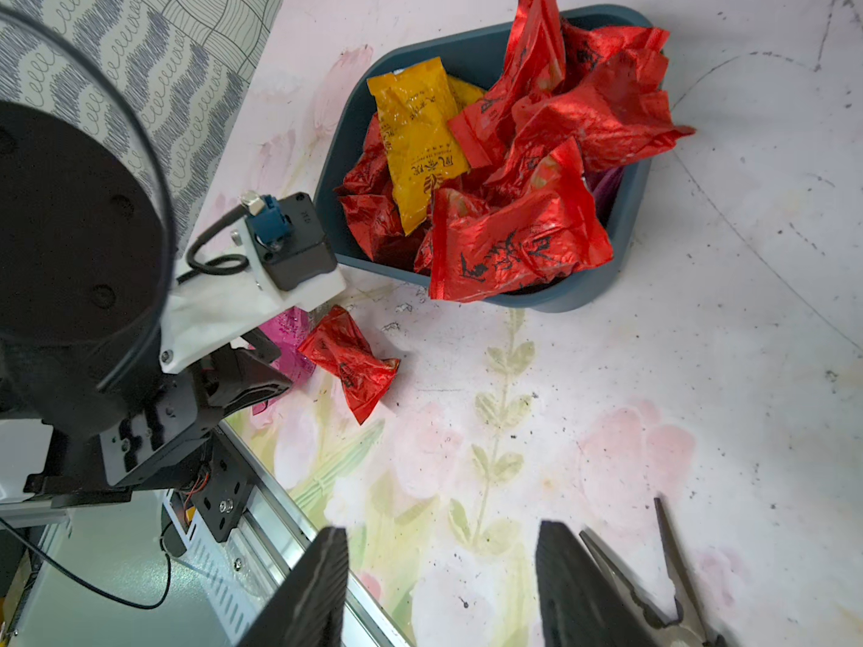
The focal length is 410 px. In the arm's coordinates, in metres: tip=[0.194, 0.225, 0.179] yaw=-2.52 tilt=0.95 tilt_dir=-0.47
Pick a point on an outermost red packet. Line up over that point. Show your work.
Outermost red packet: pixel (335, 347)
Spot straight below the gripper: (603, 503)
Error right in the image ≈ -0.181 m
Error up in the image ≈ 0.100 m
Image right, in the arm's axes = (cos(yaw), sin(yaw)) = (cos(-2.52), sin(-2.52)) = (-0.813, -0.582)
Image up, in the arm's axes = (-sin(yaw), cos(yaw)) = (0.582, -0.813)
Move = error right × image right + error up × image up = -0.181 × (-0.813, -0.582) + 0.100 × (0.582, -0.813) = (0.205, 0.024) m
Goal = tip + move = (0.194, 0.225) + (0.205, 0.024) = (0.399, 0.249) m
Distance to move = √(0.205² + 0.024²) = 0.206 m
Lined up before moving (within 0.02 m)? 0.206 ≥ 0.02, so no
